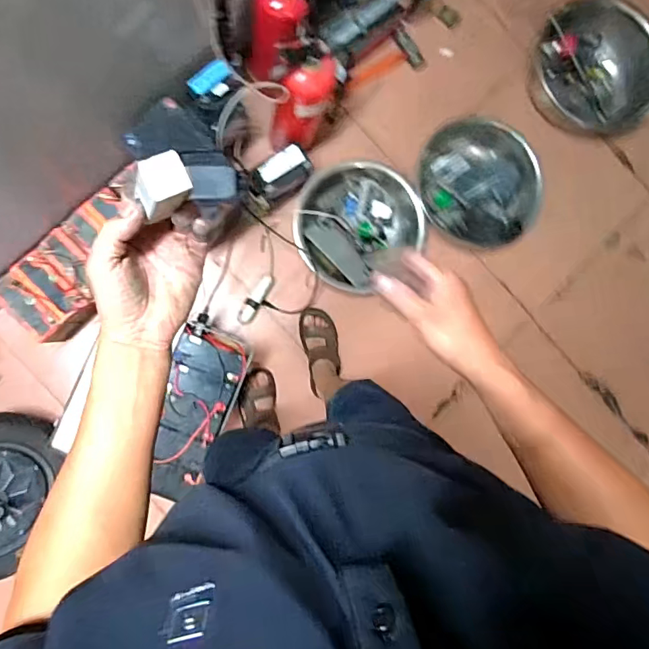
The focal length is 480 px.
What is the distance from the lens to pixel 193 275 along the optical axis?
15.79 inches

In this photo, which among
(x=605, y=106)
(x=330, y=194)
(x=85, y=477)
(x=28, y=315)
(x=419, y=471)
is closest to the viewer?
(x=419, y=471)

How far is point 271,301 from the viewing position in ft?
4.430

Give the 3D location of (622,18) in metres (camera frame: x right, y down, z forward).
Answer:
(0.857, -0.899, 1.440)

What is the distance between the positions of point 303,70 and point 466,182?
2.191 feet

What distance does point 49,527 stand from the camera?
36.4cm

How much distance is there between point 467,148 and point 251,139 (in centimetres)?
63.6

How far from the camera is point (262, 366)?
1.364 m

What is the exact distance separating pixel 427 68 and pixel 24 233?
4.121ft

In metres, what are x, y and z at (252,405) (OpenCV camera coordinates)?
(-0.206, 0.214, 1.313)

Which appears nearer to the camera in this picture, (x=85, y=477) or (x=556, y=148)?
(x=85, y=477)

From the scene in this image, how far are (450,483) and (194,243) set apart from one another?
0.263m

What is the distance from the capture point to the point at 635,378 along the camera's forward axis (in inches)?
67.81

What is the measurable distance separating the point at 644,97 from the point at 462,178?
1.987 feet

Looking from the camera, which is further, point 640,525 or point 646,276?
point 646,276

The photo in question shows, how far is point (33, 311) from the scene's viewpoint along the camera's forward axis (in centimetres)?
115.2

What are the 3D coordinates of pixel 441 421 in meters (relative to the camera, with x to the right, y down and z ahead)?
(0.314, 0.263, 1.390)

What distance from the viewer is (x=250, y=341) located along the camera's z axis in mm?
1354

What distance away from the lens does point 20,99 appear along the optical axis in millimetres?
1020

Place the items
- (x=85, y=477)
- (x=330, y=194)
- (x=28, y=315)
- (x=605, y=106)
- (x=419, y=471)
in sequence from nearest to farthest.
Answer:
(x=419, y=471) → (x=85, y=477) → (x=28, y=315) → (x=330, y=194) → (x=605, y=106)

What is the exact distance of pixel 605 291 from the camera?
5.529 ft

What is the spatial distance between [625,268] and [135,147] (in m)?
1.528
